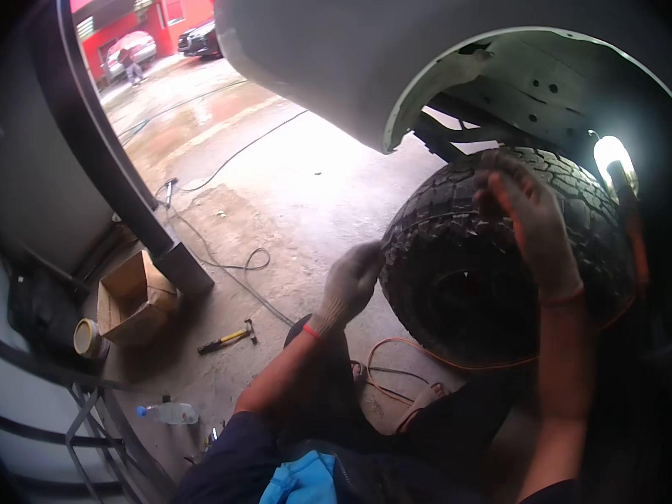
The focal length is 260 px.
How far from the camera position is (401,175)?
1488 mm

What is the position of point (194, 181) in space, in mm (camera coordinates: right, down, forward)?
(-1003, -512, 1581)

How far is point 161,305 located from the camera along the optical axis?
0.87m

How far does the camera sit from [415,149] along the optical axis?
164.3cm

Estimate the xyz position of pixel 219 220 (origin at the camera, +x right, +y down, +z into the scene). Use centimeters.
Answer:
(-68.1, -19.1, 139.2)

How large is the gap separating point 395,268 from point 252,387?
0.44 m

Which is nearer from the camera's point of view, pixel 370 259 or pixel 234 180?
pixel 370 259

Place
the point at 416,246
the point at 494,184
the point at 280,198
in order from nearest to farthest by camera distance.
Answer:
the point at 494,184, the point at 416,246, the point at 280,198

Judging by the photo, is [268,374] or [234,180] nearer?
[268,374]

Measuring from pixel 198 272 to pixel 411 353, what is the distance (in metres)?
0.96

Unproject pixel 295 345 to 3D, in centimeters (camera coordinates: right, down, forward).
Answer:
(-6.4, 14.6, 38.2)

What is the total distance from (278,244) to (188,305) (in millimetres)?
536

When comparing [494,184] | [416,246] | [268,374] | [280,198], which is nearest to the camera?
[494,184]

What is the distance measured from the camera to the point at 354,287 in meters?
0.39

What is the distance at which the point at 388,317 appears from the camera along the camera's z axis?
1000 millimetres

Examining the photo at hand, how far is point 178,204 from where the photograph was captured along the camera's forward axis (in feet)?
4.81

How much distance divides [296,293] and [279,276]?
125 mm

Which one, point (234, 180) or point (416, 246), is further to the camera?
point (234, 180)

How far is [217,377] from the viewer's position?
88.8 cm

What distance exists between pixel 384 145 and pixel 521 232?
40.4 centimetres

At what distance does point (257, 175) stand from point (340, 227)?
70.4cm

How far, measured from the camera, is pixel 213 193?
152.5 cm

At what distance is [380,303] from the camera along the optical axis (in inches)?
41.36
